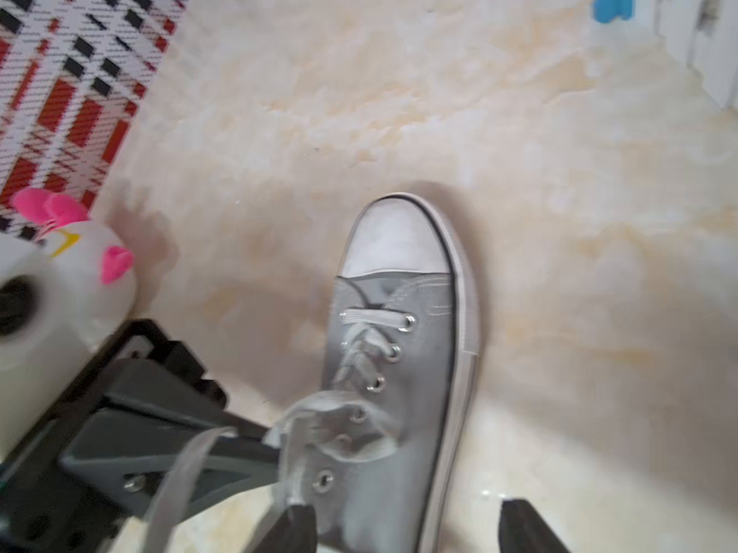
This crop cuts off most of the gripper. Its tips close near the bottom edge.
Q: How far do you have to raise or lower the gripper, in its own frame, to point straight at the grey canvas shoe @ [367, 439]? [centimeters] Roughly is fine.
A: 4 cm down
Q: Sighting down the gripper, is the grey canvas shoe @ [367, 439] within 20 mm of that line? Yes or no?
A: no
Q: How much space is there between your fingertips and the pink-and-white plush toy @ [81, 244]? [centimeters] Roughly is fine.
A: 42 cm
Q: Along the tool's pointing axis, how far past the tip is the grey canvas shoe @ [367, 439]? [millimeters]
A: 73 mm
